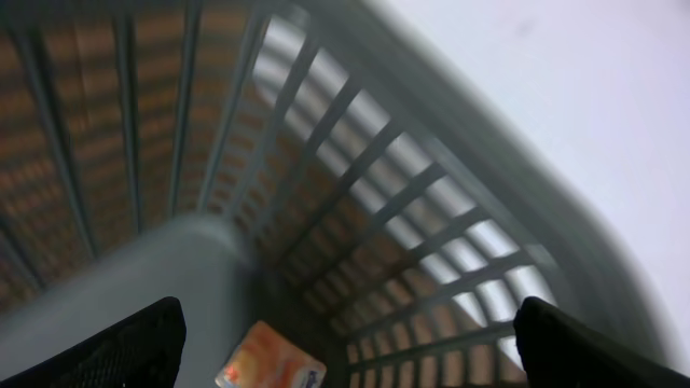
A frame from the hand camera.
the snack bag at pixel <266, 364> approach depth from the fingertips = 12.0 centimetres
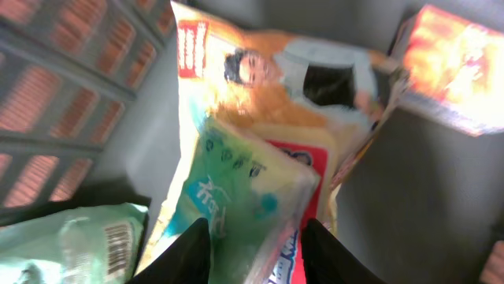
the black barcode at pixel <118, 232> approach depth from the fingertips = 3.1 centimetres
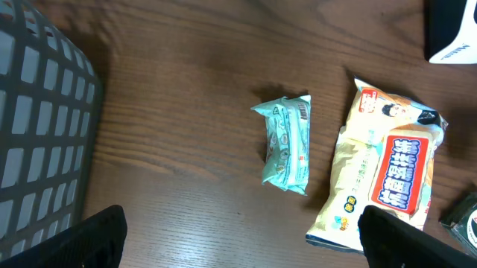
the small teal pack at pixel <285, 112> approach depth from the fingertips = 19.3 centimetres
